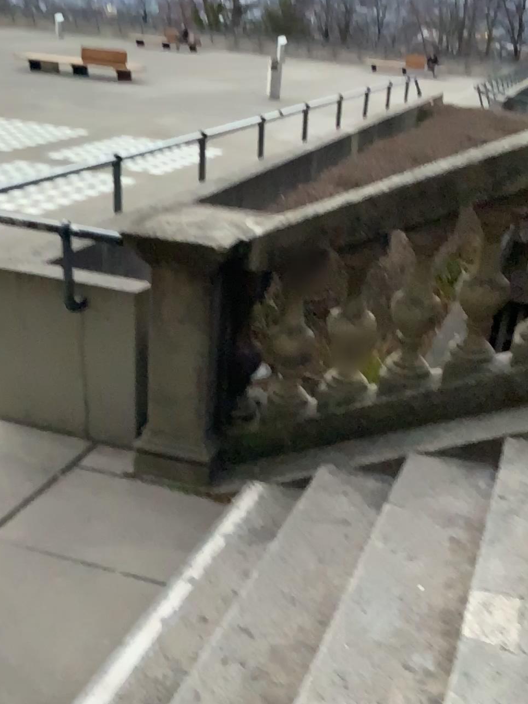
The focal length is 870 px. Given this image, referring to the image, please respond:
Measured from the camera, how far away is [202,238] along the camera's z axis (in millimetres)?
3597

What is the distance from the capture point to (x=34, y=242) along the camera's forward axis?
13.2ft

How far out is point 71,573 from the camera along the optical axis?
3.22m

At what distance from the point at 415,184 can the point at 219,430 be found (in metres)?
1.39

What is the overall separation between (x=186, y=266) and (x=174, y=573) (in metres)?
1.22

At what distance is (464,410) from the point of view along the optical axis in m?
3.55

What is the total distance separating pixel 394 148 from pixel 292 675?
2.10 m

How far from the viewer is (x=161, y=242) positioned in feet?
11.9

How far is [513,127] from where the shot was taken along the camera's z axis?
325cm

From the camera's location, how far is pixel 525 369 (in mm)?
3450

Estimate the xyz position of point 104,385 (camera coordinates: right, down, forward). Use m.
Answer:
(-0.75, 0.16, 4.11)

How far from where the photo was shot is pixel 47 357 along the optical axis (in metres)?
4.15

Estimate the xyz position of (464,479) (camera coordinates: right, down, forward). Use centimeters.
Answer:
(75, 48, 323)

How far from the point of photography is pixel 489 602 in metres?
2.28

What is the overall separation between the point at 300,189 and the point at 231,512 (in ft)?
4.48

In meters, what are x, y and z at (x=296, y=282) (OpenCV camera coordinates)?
(0.14, -0.29, 3.71)

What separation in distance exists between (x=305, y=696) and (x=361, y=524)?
107cm

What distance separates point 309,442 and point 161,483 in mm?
691

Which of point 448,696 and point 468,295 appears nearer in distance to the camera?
point 448,696
